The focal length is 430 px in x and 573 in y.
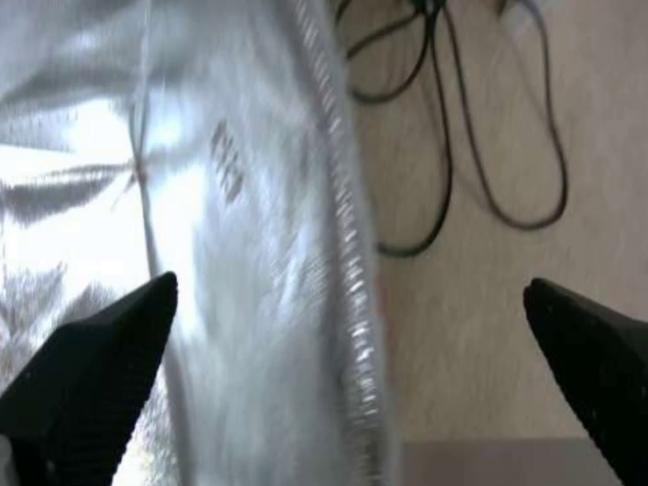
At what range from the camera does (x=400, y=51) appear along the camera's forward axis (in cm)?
49.8

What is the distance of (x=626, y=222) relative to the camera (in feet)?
2.005

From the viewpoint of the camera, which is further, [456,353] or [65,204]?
[456,353]

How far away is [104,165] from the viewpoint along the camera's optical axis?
0.329 metres

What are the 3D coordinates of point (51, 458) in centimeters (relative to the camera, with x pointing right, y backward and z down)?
(-4.3, -6.5, 2.6)

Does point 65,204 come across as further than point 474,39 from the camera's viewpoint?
No

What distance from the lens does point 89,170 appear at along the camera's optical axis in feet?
1.066

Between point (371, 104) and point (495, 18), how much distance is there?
0.239 meters

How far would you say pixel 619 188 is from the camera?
24.43 inches

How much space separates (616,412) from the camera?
0.279 ft

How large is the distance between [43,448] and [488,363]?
0.452 meters

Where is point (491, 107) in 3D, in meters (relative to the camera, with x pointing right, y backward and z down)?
(0.209, -0.538, -0.126)

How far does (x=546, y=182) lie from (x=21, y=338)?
0.573 m

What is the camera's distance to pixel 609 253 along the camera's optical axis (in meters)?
0.579

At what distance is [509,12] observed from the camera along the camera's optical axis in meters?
0.591

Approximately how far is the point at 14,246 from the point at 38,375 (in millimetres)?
281

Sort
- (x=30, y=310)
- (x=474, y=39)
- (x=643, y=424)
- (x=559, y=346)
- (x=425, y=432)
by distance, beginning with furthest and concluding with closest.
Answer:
(x=474, y=39) → (x=425, y=432) → (x=30, y=310) → (x=559, y=346) → (x=643, y=424)

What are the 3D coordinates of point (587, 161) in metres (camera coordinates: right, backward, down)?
(0.370, -0.603, -0.085)

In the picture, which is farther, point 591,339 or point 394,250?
point 394,250

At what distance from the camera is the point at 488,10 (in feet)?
1.895

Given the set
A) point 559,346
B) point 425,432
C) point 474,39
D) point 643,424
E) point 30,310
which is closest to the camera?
point 643,424

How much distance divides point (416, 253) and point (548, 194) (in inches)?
8.78

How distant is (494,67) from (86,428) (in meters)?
0.583
